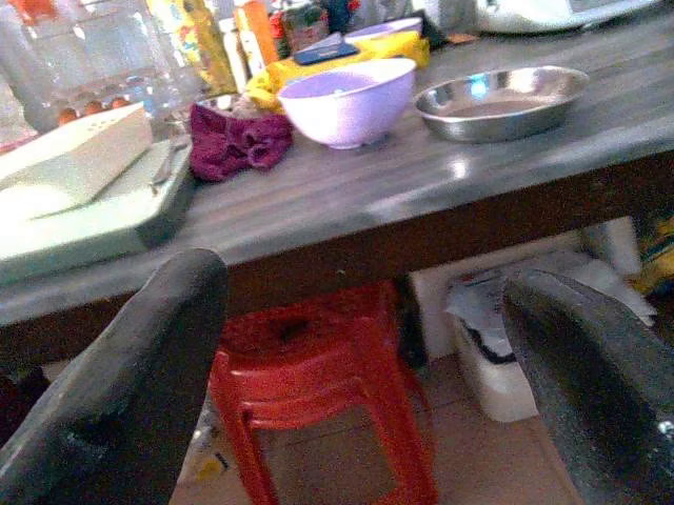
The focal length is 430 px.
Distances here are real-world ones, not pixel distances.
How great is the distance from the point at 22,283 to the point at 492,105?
1.462 ft

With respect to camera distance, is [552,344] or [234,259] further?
[234,259]

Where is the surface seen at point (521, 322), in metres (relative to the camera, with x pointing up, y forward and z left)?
(-0.016, 0.093, -0.040)

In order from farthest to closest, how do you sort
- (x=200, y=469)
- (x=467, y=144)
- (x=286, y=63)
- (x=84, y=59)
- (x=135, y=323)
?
(x=200, y=469), (x=84, y=59), (x=286, y=63), (x=467, y=144), (x=135, y=323)

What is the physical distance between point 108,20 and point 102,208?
59.3 centimetres

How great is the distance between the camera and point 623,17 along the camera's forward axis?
2.178ft

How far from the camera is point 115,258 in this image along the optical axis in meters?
0.336

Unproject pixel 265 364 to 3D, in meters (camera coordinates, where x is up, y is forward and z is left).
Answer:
(-0.156, 0.589, 0.104)

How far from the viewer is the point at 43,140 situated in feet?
1.486

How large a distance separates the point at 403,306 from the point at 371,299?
0.384m

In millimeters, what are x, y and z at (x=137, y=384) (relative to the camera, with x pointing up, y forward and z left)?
(-19, 60, 29)

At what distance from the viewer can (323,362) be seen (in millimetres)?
586

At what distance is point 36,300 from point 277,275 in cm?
18.2

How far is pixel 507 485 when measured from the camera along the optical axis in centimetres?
81.6

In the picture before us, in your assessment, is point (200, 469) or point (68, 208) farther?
point (200, 469)

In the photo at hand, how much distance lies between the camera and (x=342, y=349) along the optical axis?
1.940ft

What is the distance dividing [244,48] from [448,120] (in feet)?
1.608

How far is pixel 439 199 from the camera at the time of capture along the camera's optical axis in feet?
1.049

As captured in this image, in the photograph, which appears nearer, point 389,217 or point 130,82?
point 389,217

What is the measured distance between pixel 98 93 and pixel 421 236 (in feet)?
2.547

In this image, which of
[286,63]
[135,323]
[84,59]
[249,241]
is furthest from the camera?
[84,59]

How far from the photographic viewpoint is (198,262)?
0.089m

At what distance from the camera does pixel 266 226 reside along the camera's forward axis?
0.327 meters
